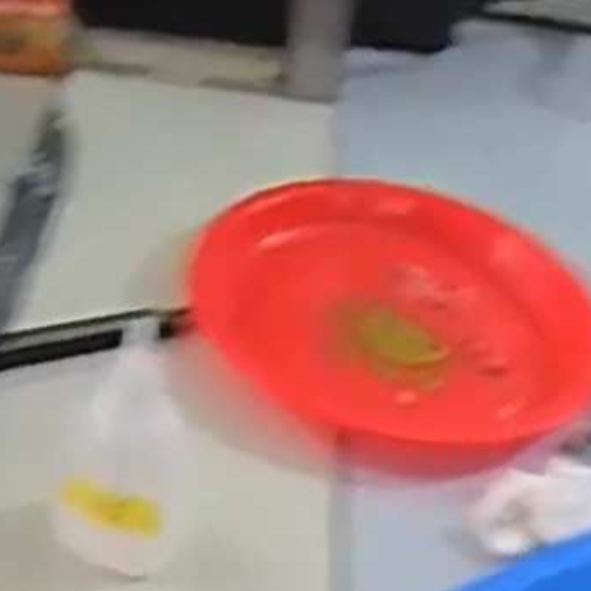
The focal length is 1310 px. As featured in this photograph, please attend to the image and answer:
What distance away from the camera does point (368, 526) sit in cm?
50.1

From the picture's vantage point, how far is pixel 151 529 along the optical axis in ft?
1.442

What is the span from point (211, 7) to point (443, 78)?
154 mm

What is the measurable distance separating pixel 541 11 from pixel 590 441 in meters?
0.406

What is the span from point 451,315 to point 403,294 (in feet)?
0.083

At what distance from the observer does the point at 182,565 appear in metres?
0.456

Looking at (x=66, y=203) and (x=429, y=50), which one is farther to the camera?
(x=429, y=50)

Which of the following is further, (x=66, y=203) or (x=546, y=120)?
(x=546, y=120)

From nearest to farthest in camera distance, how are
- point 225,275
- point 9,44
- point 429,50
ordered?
point 225,275
point 9,44
point 429,50

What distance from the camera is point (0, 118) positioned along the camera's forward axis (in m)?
0.723

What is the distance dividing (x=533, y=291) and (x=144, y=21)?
0.340 metres

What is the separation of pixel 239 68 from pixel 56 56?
113 mm

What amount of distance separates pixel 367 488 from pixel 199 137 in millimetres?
252

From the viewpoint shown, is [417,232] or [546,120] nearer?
[417,232]

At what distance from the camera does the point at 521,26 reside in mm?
865

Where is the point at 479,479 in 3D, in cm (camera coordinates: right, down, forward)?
(7.1, 7.1, 51.3)

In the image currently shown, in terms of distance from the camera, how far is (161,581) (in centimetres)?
45.2

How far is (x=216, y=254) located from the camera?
59.1cm

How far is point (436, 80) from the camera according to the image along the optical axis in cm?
77.8

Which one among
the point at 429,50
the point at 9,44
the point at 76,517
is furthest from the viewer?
the point at 429,50

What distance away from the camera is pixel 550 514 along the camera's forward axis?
48.5 cm

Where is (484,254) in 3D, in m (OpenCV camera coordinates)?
(0.086, -0.018, 0.593)

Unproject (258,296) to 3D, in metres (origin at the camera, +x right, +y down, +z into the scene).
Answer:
(-0.016, 0.000, 0.588)
